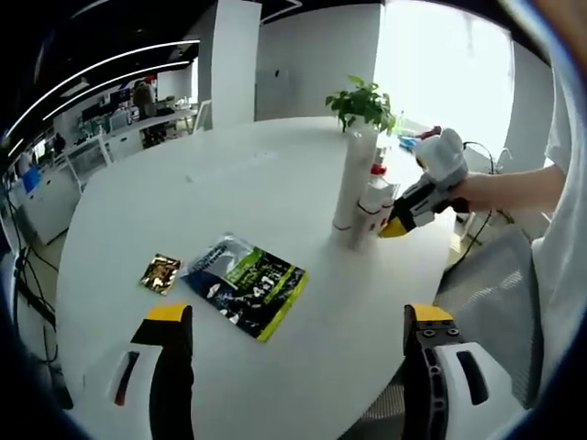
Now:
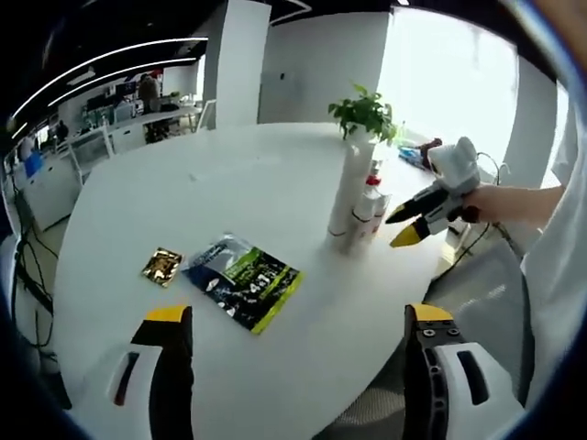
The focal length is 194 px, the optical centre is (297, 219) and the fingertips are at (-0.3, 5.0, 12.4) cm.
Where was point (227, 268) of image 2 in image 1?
[228, 272]
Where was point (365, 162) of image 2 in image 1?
[369, 151]
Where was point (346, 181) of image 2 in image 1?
[349, 173]
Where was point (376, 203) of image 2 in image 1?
[384, 193]
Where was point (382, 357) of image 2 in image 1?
[397, 355]
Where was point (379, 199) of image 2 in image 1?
[386, 188]
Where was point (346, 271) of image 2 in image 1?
[354, 267]
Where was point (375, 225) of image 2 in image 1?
[384, 217]
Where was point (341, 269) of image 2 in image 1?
[349, 266]
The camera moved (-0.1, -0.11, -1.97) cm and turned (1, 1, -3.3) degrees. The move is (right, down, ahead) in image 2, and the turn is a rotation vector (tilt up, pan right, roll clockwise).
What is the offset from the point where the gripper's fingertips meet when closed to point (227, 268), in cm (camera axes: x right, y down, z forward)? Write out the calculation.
In image 1: (228, 272)
Lens distortion: small
Corrected for the turn = (228, 272) rotated by (-1, -1, 3.3) degrees = (221, 272)
Disparity in x = 221 − 227 = -6 px, too small to triangulate
Estimated depth ≈ 27.4 cm
Right of the camera ≈ -10.6 cm
Down from the camera ≈ 7.4 cm
Offset = (right, down, depth) − fingertips = (-10.6, 7.4, 27.4) − (-0.3, 5.0, 12.4) = (-10.3, 2.4, 15.0) cm
Between the fingers? no
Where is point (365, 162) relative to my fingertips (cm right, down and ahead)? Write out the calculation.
In image 1: (369, 151)
Lens distortion: small
Corrected for the turn = (369, 151) rotated by (-1, -1, 3.3) degrees = (368, 159)
Disparity in x = 368 − 365 = 3 px, too small to triangulate
Estimated depth ≈ 26.1 cm
Right of the camera ≈ 9.9 cm
Down from the camera ≈ -8.2 cm
Offset = (right, down, depth) − fingertips = (9.9, -8.2, 26.1) − (-0.3, 5.0, 12.4) = (10.2, -13.2, 13.7) cm
Between the fingers? no
